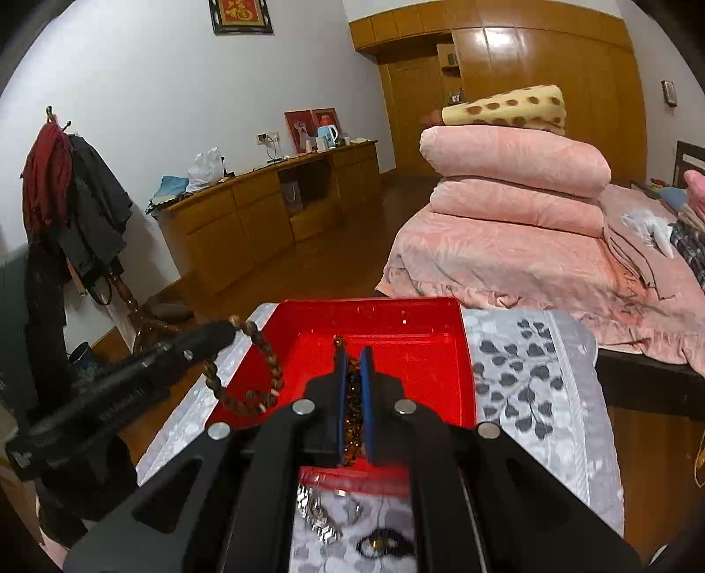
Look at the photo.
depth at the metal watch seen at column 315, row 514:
18 centimeters
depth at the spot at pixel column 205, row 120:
151 centimeters
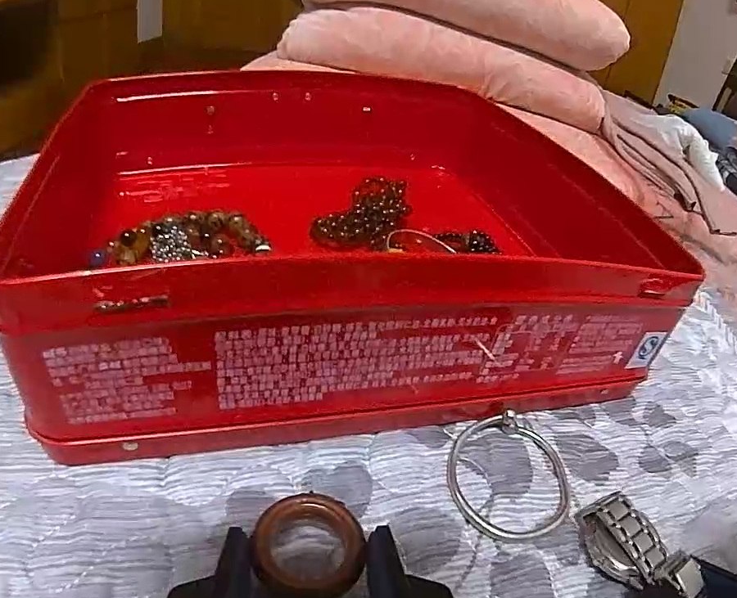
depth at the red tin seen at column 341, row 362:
14 centimeters
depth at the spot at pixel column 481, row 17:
80 centimeters
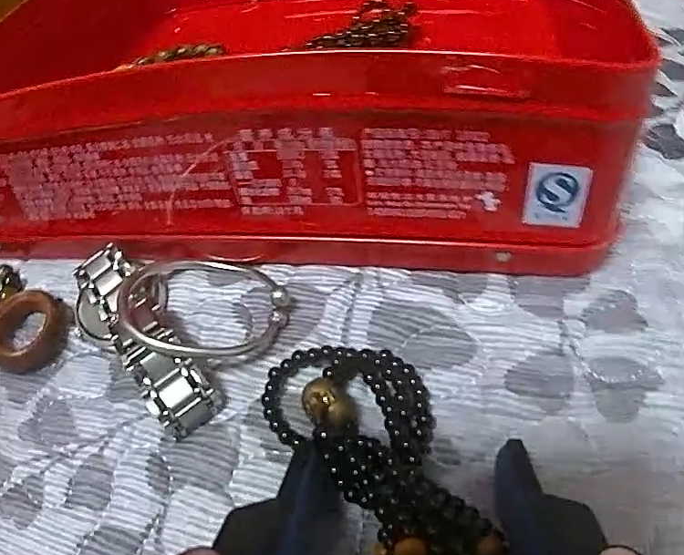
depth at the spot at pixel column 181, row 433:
13 centimeters
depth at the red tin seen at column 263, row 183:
15 centimeters
